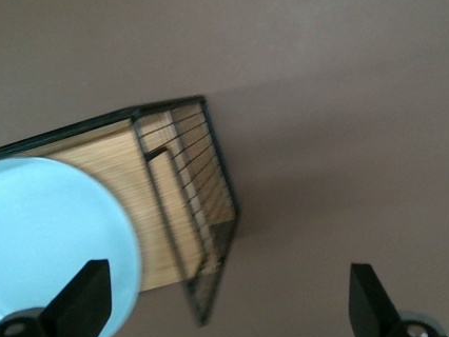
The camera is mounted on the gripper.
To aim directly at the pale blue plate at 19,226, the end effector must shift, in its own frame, down.
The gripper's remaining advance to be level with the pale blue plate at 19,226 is 20 cm.
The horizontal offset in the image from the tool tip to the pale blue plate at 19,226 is 21 cm left.
